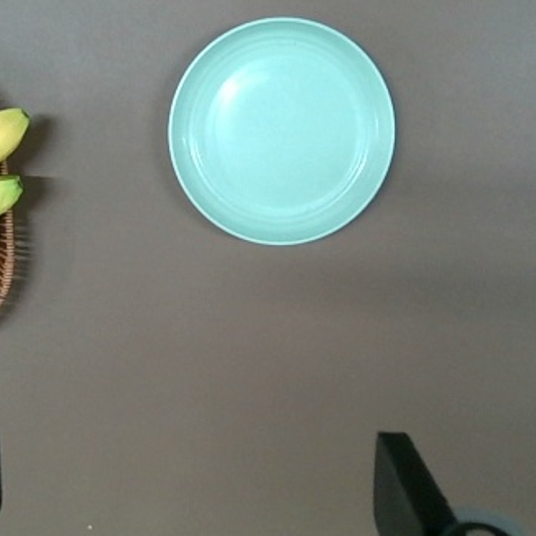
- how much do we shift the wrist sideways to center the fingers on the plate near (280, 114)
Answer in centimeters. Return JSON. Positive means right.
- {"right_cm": 5.6}
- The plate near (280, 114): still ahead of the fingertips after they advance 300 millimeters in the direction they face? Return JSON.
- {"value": true}
